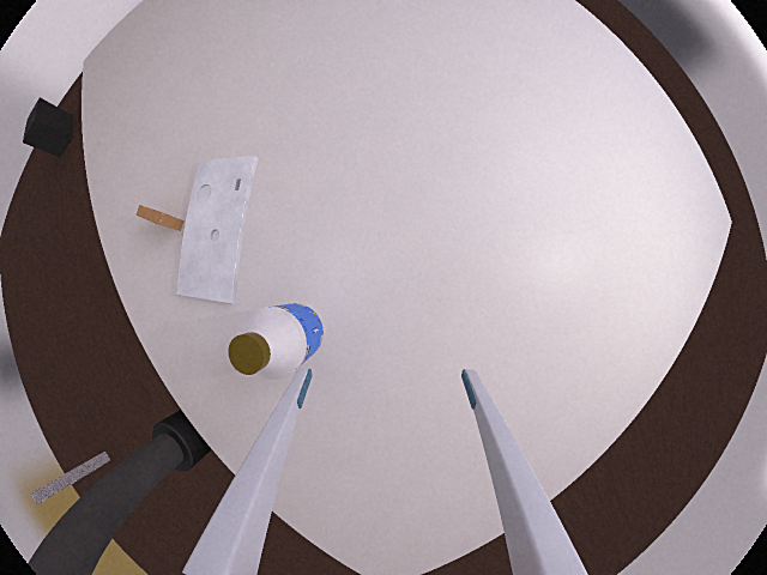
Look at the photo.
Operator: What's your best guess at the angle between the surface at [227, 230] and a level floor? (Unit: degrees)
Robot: About 0 degrees.
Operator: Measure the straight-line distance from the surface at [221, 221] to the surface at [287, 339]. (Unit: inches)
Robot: About 8 in.
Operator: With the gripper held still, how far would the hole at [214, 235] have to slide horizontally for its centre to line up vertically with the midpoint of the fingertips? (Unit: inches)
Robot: About 10 in.
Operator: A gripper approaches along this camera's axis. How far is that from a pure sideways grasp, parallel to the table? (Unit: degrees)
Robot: About 89 degrees.
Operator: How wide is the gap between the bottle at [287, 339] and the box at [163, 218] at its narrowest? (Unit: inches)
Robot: About 8 in.
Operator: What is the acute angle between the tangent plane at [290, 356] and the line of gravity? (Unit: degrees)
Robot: About 35 degrees.
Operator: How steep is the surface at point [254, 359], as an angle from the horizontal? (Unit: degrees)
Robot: About 0 degrees.
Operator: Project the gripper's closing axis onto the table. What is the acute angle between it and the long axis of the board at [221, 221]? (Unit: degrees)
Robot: About 84 degrees.
